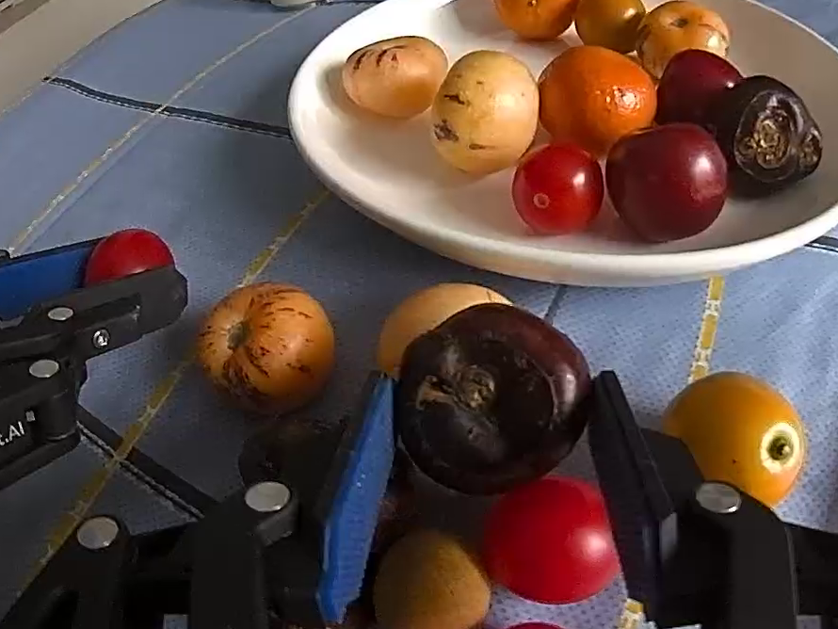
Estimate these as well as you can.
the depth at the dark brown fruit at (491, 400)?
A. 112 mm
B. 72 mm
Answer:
A.
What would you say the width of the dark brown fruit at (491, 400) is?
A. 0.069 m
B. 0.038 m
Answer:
B.
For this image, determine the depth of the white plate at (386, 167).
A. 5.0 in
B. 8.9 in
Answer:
B.
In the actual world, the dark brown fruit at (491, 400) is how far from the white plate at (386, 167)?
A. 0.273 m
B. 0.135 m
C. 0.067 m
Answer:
B.
